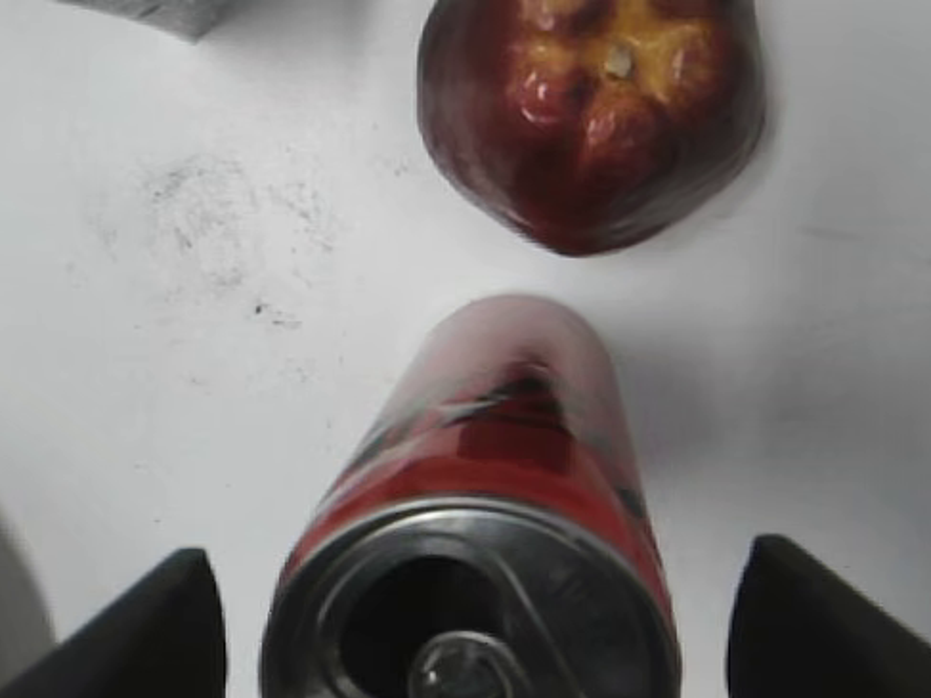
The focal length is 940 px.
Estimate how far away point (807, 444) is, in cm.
25.1
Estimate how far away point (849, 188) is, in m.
0.231
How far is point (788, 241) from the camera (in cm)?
23.6
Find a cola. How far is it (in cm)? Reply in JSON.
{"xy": [476, 660], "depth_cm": 11.8}
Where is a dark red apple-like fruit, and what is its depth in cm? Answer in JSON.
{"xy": [591, 106], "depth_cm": 16.0}
